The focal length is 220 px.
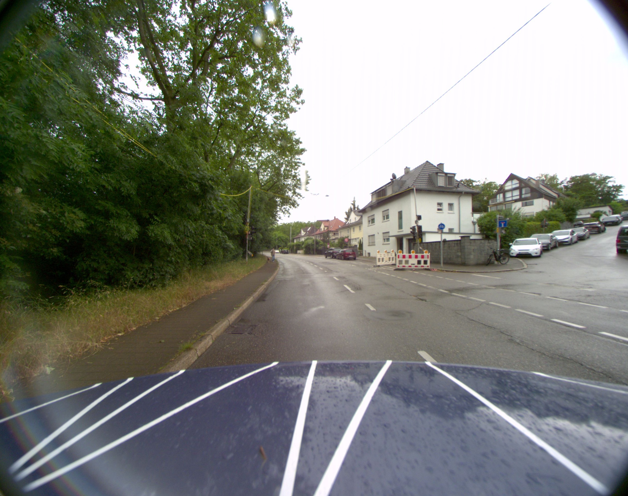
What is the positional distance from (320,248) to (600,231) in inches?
1786

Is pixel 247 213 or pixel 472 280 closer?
pixel 472 280

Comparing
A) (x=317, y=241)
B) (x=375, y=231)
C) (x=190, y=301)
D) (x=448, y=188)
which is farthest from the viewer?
(x=317, y=241)

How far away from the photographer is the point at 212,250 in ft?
35.3

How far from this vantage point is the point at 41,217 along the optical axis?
12.1ft

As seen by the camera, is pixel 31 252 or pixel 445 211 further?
pixel 445 211

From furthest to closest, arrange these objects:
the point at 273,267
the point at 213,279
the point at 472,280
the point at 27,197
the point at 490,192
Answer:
the point at 490,192 → the point at 273,267 → the point at 472,280 → the point at 213,279 → the point at 27,197

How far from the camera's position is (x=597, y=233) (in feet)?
102

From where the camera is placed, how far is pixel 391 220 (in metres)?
27.9

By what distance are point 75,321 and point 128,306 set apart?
84 centimetres

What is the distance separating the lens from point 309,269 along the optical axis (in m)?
17.3

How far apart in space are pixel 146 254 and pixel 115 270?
6.17 ft

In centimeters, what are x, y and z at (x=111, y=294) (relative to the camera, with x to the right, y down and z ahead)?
(-544, 117, 588)

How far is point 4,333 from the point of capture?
3556 mm

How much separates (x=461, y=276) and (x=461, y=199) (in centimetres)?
1799

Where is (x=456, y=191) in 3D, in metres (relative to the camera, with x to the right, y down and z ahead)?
(15.61, -6.47, 24.37)

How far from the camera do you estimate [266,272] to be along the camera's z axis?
14.5 meters

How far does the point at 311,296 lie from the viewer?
7751mm

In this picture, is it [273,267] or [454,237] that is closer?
[273,267]

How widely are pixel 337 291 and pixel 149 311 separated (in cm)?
589

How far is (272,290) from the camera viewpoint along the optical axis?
931 cm

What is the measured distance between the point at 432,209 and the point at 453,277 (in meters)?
15.7

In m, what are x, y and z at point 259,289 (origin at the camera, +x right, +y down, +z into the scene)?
(-2.17, 1.52, 8.64)
